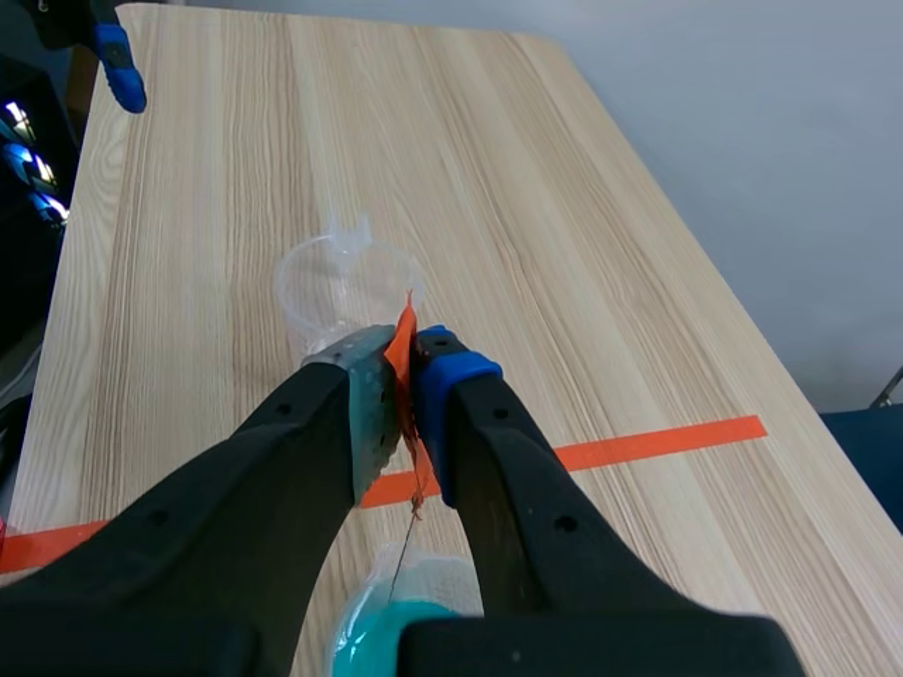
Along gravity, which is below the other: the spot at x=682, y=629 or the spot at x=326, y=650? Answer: The spot at x=326, y=650
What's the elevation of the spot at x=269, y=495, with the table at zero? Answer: 28.0 centimetres
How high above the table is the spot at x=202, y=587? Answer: 28.6 centimetres
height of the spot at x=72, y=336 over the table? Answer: 0.0 centimetres
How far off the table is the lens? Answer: 35.8 centimetres
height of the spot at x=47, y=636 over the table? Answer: 30.2 centimetres
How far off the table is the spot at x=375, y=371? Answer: 26.3 centimetres
